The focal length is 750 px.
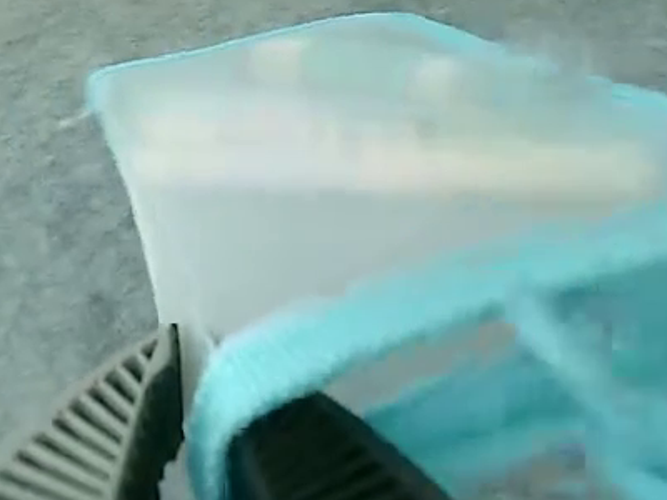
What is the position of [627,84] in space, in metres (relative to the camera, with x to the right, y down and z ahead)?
(0.102, -0.058, 0.273)

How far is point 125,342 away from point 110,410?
0.128m

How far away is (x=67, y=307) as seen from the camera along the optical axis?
0.236m

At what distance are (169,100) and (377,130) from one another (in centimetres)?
8.0

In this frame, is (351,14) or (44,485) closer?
(44,485)

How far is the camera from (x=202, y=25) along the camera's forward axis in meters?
0.321

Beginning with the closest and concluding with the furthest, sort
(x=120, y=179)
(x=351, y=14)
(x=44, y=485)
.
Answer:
(x=44, y=485) < (x=120, y=179) < (x=351, y=14)

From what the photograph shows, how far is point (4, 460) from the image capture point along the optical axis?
9.0 cm

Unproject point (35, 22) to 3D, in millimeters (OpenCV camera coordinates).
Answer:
(-138, -106, 335)

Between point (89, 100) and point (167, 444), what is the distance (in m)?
0.219

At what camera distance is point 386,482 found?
0.091 m

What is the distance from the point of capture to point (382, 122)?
23.2 centimetres

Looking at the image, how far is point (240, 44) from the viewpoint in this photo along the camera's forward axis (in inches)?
11.66

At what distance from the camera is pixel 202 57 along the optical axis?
0.945ft

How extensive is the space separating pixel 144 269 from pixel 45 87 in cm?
11.4

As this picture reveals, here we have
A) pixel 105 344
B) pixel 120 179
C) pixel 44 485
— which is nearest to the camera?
pixel 44 485

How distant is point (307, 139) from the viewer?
0.755ft

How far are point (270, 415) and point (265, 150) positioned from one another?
13.4cm

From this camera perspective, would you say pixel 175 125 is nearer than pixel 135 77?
Yes

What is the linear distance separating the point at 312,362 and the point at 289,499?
2.1 centimetres

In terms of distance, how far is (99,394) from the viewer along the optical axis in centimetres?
10.6

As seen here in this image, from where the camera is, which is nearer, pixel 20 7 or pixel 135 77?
pixel 135 77

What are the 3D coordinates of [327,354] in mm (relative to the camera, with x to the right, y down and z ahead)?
(-1, 15, 106)
